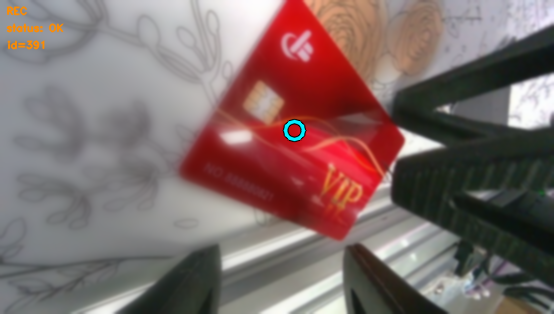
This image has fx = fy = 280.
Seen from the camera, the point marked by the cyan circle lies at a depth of 0.086 metres.
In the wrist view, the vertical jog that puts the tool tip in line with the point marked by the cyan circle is 0.042 metres up.
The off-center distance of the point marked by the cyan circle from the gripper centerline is 0.003 metres right.
